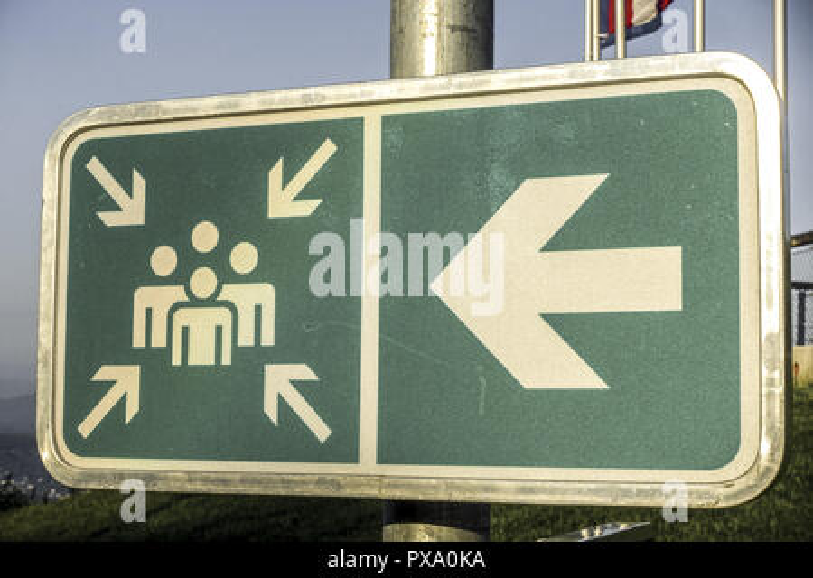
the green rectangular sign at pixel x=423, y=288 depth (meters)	1.12
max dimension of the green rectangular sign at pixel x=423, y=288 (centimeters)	57
